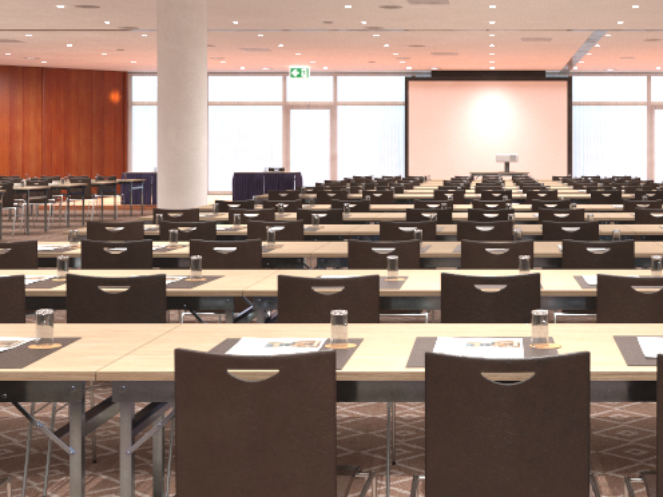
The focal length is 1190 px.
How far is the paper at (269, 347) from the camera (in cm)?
378.2
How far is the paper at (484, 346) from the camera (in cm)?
378.4
